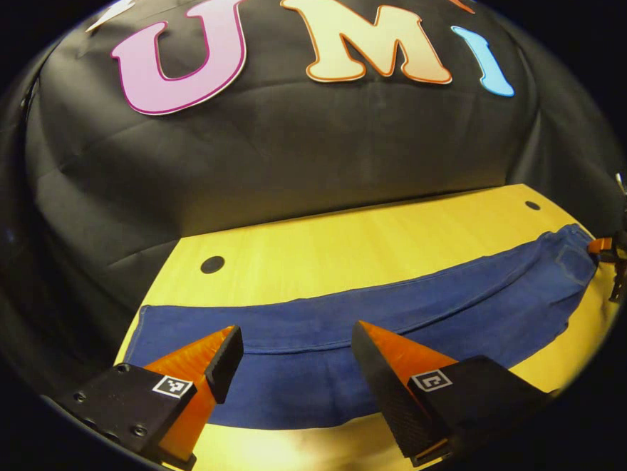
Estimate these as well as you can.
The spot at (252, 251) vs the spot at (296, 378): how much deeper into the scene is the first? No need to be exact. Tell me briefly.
Close to 249 mm.
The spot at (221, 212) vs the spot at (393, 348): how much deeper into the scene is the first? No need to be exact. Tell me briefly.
Close to 384 mm.
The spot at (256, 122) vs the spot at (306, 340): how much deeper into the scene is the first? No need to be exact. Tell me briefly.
Close to 110 mm.
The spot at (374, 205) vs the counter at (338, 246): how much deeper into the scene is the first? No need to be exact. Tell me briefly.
Close to 115 mm.
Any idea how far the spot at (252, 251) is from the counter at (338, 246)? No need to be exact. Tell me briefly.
171 mm
